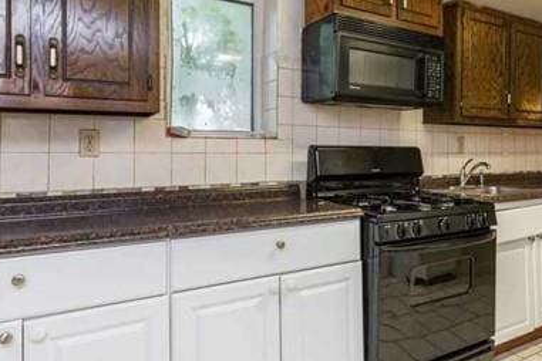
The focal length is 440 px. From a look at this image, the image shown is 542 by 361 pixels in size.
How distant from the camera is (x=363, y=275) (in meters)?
1.83

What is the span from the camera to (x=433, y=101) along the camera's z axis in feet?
7.77

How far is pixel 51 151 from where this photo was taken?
1957mm

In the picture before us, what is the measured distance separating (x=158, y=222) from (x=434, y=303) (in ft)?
4.01

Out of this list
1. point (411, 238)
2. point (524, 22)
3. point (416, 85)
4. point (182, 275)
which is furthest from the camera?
point (524, 22)

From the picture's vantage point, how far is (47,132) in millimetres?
1954

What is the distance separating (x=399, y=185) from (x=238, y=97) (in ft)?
3.53

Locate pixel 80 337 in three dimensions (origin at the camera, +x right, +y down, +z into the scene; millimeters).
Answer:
(-551, 465, 1420)

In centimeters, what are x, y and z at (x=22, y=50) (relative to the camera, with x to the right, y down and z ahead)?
(-84, -45, 165)

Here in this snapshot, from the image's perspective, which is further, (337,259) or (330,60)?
(330,60)

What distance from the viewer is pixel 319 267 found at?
1747 mm

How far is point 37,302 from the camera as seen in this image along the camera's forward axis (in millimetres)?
1378

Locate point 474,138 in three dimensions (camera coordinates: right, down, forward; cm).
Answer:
(151, -31, 302)

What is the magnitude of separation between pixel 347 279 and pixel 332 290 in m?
0.08

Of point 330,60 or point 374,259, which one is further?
point 330,60

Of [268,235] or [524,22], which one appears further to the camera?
[524,22]

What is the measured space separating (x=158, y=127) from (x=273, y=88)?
24.8 inches

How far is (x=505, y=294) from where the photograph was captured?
2.23 meters

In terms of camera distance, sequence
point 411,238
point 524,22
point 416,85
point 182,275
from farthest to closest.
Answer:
point 524,22, point 416,85, point 411,238, point 182,275

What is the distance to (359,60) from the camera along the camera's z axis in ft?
6.98

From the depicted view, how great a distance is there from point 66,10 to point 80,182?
0.69 meters

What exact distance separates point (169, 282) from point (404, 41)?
5.46 ft

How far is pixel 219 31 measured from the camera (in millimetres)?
2402
